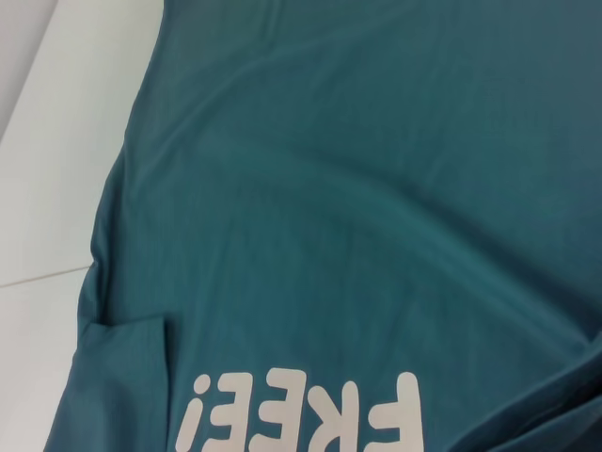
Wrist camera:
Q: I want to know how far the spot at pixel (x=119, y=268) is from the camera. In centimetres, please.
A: Approx. 50.0 cm.
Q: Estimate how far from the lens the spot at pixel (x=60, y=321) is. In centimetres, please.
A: Approx. 52.1 cm.
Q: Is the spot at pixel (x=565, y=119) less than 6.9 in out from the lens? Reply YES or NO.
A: NO.
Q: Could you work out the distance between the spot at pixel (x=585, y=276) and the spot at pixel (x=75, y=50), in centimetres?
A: Approx. 74.7 cm.
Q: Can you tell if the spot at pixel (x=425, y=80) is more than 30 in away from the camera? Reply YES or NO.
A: NO.
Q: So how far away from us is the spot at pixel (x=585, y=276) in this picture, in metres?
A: Approx. 0.277 m.
